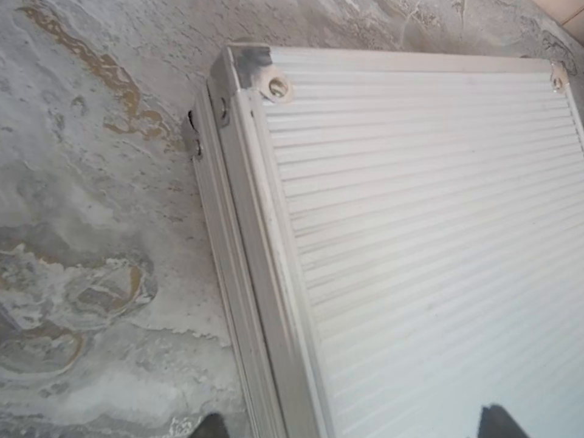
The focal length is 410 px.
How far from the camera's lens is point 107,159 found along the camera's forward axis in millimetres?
170

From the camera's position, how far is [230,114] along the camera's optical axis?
0.429ft

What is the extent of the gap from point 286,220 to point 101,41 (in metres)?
0.11

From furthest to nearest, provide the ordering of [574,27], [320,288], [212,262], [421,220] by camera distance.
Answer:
1. [574,27]
2. [212,262]
3. [421,220]
4. [320,288]

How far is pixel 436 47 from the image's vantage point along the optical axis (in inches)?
10.27

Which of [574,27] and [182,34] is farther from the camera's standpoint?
[574,27]

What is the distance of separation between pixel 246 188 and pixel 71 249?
7.3 cm

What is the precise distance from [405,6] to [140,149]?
0.19 meters

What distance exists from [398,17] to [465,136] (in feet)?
0.41

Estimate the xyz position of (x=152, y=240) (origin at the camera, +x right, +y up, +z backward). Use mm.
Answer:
(-53, -7, -171)

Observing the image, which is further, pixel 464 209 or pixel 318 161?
pixel 464 209

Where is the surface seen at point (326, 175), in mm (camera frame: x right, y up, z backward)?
(12, 14, -135)

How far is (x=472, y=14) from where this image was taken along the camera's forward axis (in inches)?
11.23

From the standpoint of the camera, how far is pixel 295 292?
0.405 ft

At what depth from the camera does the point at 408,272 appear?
0.462 feet

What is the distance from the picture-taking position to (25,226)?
0.512ft

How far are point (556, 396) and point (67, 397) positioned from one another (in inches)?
7.25

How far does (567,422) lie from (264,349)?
132 millimetres

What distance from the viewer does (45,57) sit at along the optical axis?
0.550 ft

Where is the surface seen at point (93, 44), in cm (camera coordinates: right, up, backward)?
(-7.8, 6.6, -17.5)

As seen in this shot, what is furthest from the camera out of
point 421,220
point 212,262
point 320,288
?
point 212,262

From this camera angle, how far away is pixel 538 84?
196 mm
